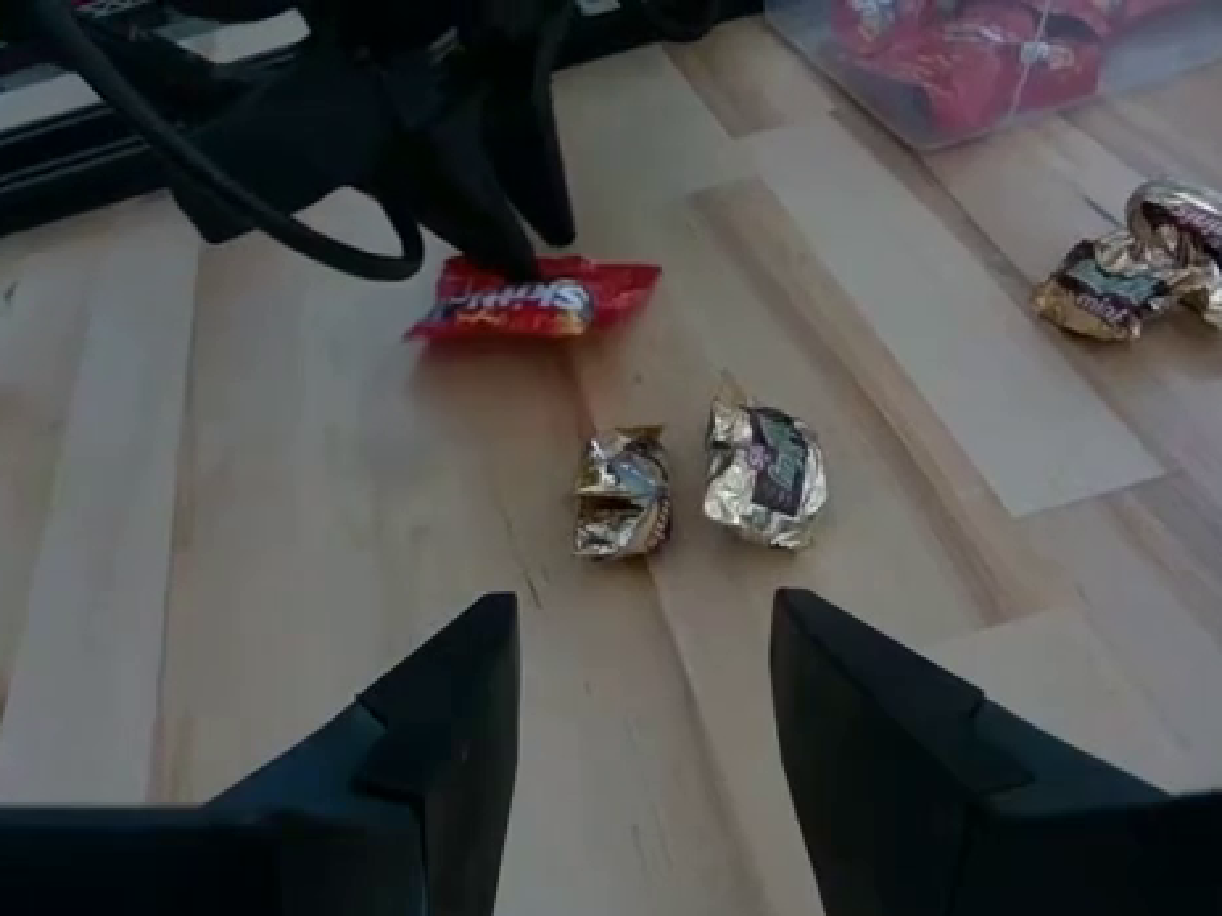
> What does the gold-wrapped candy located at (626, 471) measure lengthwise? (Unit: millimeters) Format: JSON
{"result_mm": 35}
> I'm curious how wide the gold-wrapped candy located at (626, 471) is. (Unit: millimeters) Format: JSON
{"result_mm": 25}
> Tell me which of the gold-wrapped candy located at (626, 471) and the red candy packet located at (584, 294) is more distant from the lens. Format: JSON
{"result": "red candy packet"}
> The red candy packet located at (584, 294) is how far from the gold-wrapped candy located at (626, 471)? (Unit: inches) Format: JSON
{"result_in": 3.4}
